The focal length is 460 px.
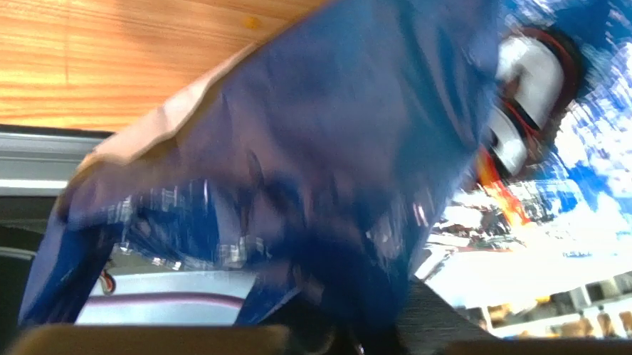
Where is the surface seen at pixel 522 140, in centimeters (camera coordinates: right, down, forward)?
(4.8, -0.9, 10.2)

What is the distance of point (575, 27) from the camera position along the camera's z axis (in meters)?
0.089

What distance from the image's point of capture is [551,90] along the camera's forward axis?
9.5 cm

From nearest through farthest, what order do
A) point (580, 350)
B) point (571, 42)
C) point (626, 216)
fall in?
1. point (580, 350)
2. point (571, 42)
3. point (626, 216)

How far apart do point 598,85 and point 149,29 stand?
0.345ft

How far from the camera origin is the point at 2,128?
0.487ft

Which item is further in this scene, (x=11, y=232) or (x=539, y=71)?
(x=11, y=232)

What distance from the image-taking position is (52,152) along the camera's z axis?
0.544 feet

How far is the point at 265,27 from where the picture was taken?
121mm

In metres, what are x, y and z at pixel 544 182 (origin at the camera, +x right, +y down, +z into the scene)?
(0.056, 0.001, 0.107)

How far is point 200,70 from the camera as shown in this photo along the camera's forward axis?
0.134 m

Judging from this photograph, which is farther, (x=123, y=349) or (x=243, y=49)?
(x=243, y=49)

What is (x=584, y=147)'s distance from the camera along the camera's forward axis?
0.331 feet

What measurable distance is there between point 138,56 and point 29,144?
0.060 meters

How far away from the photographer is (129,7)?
0.363 feet

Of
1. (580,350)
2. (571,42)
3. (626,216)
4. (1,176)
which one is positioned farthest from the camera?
(1,176)

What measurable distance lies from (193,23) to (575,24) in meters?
0.088

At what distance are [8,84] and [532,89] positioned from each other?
13.2 cm

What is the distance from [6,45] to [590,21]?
0.431ft

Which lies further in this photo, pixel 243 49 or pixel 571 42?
pixel 243 49

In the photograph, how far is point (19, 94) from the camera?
0.135m

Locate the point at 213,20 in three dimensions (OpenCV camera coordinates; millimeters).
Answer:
(-25, -39, 117)

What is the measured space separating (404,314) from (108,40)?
96mm
